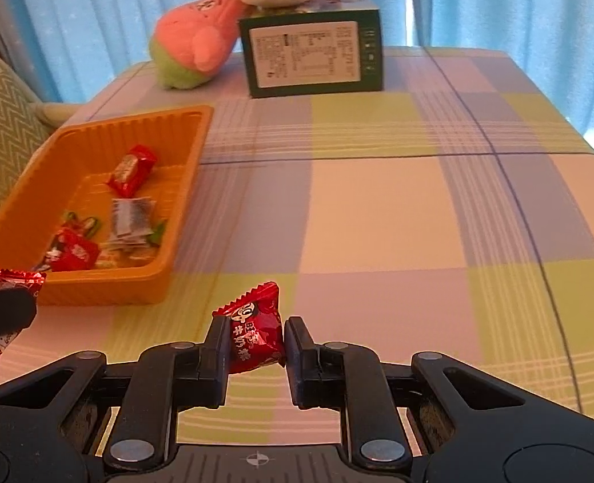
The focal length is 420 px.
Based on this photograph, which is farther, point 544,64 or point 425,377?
point 544,64

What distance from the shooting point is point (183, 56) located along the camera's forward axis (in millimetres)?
629

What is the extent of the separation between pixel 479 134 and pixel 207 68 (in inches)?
16.14

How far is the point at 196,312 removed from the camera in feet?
1.13

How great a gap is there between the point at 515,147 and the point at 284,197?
29.8 cm

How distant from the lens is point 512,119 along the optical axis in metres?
0.53

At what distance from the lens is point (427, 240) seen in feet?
1.25

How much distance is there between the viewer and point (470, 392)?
81mm

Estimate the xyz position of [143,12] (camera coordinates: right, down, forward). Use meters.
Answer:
(-0.399, -0.612, 0.977)

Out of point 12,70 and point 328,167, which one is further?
point 12,70

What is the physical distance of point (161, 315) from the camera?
0.34 metres

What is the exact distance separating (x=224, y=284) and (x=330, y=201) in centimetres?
14.2

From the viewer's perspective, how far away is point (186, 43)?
62.2 cm

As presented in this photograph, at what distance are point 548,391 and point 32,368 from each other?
408 mm

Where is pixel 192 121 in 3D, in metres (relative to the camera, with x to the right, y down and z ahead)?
(-0.122, -0.142, 0.482)

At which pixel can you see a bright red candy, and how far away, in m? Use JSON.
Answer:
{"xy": [255, 333], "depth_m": 0.139}

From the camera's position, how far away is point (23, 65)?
48.57 inches

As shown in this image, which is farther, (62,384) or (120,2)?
(120,2)
